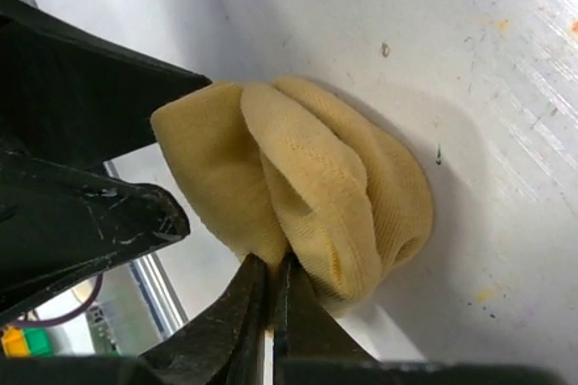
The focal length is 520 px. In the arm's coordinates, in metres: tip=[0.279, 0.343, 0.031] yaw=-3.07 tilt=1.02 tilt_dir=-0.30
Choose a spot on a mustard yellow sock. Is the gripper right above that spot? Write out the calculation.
Mustard yellow sock: pixel (279, 166)
Spot straight below the gripper: (328, 243)
Error right in the image: about 0.019 m (measured in the arm's xy plane; from this camera angle, the point appears left of the landing spot)
Error up in the image: about 0.044 m
Image right, in the arm's axes = (cos(yaw), sin(yaw)) = (cos(-3.07), sin(-3.07)) = (-0.997, -0.072)
Image up, in the arm's axes = (-sin(yaw), cos(yaw)) = (0.072, -0.997)
Move = error right * image right + error up * image up = 0.019 * (-0.997, -0.072) + 0.044 * (0.072, -0.997) = (-0.016, -0.045) m
Target = tip + move = (0.279, 0.343) + (-0.016, -0.045) = (0.263, 0.298) m
Distance to move = sqrt((-0.016)^2 + (-0.045)^2) = 0.048 m
Lined up (within 0.02 m)? 0.048 >= 0.02, so no
